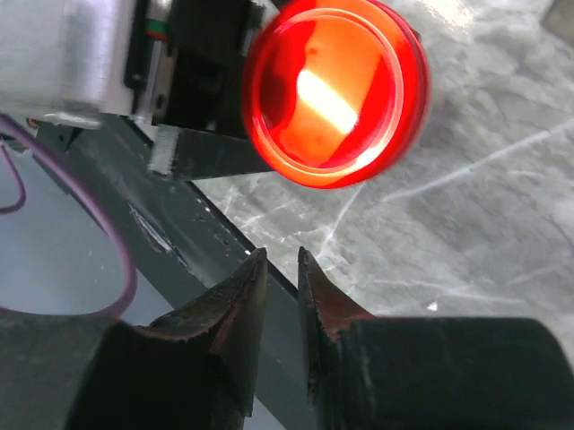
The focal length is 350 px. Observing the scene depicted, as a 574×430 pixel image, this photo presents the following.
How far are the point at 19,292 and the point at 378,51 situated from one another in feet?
1.871

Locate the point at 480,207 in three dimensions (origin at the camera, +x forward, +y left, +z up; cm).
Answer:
(21.6, -11.5, 0.4)

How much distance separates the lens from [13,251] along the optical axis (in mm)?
470

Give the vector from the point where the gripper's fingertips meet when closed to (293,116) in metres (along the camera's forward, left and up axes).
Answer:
(-0.025, -0.005, 0.053)

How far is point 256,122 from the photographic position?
0.129m

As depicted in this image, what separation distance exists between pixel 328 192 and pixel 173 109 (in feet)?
0.446

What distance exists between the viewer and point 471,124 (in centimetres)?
20.7

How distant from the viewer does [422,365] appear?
0.101 feet

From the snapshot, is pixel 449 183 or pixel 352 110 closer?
pixel 352 110

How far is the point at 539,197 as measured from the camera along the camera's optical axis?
202 millimetres

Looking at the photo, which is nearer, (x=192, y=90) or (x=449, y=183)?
(x=192, y=90)

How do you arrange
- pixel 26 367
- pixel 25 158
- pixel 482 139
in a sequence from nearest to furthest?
1. pixel 26 367
2. pixel 482 139
3. pixel 25 158

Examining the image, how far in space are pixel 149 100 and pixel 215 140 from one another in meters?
0.029

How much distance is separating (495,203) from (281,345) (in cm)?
20.6

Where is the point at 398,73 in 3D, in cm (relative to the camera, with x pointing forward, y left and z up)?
(10.7, -3.2, 4.3)

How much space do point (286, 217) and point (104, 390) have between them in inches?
9.71

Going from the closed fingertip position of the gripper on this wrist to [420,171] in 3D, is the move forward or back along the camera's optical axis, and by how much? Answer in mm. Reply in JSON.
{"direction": "forward", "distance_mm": 77}

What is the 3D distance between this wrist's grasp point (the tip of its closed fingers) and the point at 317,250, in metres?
0.127

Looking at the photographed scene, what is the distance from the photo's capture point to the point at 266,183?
27.8cm

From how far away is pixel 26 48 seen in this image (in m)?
0.077

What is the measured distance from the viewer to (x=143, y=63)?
0.128 m

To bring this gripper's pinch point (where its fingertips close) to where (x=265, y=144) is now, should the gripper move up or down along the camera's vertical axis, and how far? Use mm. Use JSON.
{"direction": "up", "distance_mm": 44}

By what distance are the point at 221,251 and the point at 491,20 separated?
0.252 meters

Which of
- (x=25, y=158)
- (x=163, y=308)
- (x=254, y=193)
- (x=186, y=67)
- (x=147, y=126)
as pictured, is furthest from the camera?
(x=25, y=158)

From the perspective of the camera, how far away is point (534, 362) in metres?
0.031

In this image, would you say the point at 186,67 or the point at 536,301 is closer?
the point at 186,67

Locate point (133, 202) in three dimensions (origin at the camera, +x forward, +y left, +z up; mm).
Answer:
(341, 156, 10)
